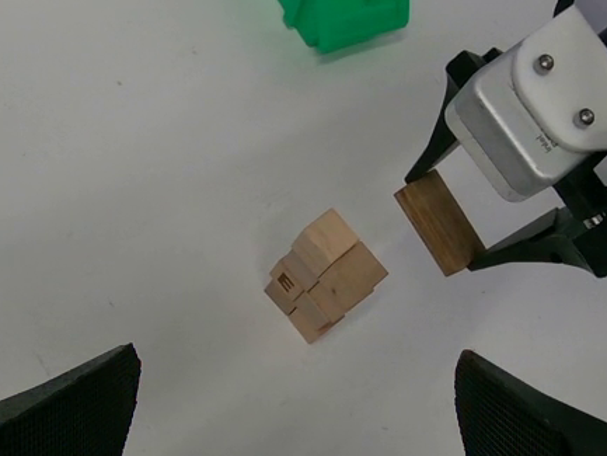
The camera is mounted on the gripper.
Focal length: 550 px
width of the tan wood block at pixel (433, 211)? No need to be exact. ~3 cm
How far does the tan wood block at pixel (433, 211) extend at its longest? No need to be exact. ~6 cm
